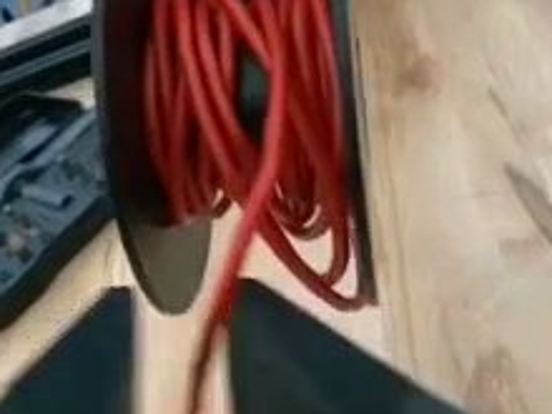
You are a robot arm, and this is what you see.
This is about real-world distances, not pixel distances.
[request] What distance separates pixel (x=485, y=405) from pixel (x=124, y=11)?
[reply] around 0.204 m
[request] What distance separates pixel (x=390, y=380) from pixel (x=417, y=287)?
[reply] around 0.253 m
[request] What distance separates pixel (x=43, y=166) from pixel (x=490, y=141)?
[reply] around 0.245 m
[request] distance from camera to pixel (x=124, y=11)?
[reply] around 0.120 m
[request] Between pixel (x=490, y=141) and pixel (x=417, y=287), which is nearer the lens?
[reply] pixel (x=417, y=287)
[request] Depth difference? pixel (x=43, y=166) vs. pixel (x=485, y=405).
[reply] around 0.187 m
[request] Distance of pixel (x=390, y=380) from camera < 0.037 m? Reply YES or NO.
[reply] NO
